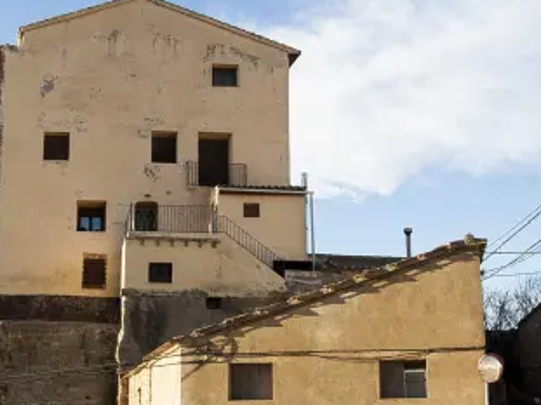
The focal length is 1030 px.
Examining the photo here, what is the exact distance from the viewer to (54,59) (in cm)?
3462

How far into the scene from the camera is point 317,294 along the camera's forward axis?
65.1 ft

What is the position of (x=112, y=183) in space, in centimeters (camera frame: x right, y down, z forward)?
(-523, -63, 3367)

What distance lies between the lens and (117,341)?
97.6 ft

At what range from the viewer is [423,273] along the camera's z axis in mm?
20100

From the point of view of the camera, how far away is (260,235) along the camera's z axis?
3209 cm

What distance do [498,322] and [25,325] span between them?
116 feet

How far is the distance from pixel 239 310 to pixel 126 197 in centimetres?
664

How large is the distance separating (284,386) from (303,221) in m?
13.6

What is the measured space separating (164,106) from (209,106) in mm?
1504

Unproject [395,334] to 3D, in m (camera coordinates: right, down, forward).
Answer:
(2.28, 2.47, 19.56)

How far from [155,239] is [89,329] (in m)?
3.39

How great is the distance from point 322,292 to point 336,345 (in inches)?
40.5

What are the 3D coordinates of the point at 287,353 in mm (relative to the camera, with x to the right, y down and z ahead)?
(294, 2839, 19427)

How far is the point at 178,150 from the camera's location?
3425cm

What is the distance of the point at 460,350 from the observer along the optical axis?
19.6 metres

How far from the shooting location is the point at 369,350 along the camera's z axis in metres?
19.4

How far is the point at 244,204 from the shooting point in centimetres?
3223

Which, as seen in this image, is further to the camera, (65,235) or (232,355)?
(65,235)

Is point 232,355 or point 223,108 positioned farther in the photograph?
point 223,108

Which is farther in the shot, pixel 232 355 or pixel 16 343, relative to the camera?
pixel 16 343
